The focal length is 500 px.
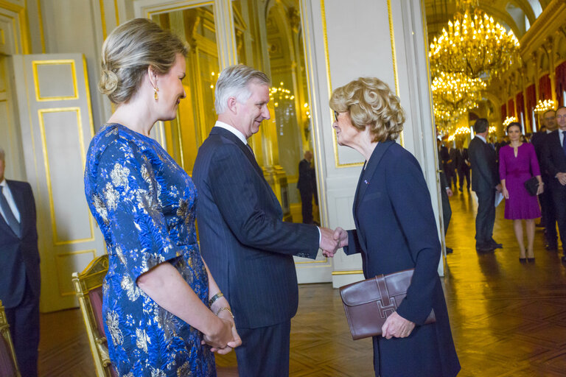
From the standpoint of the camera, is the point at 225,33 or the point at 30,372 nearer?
the point at 30,372

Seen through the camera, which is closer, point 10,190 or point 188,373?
point 188,373

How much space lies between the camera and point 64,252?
5.54 metres

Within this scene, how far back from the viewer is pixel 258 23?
6.03 metres

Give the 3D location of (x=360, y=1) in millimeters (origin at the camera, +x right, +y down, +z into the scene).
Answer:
(779, -1871, 4965)

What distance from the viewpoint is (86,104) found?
559cm

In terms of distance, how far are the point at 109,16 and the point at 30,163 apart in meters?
1.94

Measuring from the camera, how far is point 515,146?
19.1 ft

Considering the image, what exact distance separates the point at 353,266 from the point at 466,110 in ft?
54.7

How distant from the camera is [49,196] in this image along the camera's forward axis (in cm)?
550

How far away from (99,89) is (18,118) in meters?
5.07

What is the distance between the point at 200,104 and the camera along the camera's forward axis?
6164mm

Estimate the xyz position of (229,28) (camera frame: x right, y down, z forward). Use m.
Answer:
(-0.62, -1.85, 5.71)

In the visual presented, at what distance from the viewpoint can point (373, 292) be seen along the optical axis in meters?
1.62

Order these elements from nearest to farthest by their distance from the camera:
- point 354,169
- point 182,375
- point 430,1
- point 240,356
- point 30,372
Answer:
point 182,375 → point 240,356 → point 30,372 → point 354,169 → point 430,1

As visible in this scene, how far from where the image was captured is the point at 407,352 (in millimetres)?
1629

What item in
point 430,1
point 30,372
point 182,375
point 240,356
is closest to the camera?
point 182,375

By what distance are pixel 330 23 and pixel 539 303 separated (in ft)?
10.6

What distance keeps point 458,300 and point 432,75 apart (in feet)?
41.5

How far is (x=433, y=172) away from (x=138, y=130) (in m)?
4.32

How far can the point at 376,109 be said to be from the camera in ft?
5.72

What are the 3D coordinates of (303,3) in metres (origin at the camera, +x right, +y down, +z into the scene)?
(0.22, -2.01, 5.37)

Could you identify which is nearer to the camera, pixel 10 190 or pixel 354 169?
pixel 10 190
